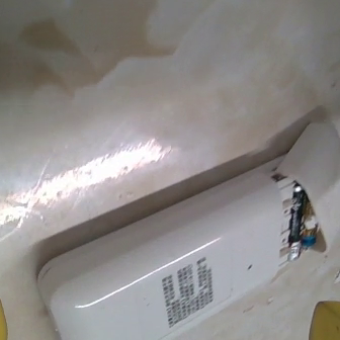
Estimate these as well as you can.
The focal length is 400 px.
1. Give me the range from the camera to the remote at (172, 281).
139 mm
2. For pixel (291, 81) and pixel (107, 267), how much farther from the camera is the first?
35 mm
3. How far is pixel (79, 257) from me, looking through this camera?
126 mm
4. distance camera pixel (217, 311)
161 mm
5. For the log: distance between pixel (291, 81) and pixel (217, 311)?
97 mm
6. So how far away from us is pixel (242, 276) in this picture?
161 mm
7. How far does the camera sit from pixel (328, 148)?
170 mm
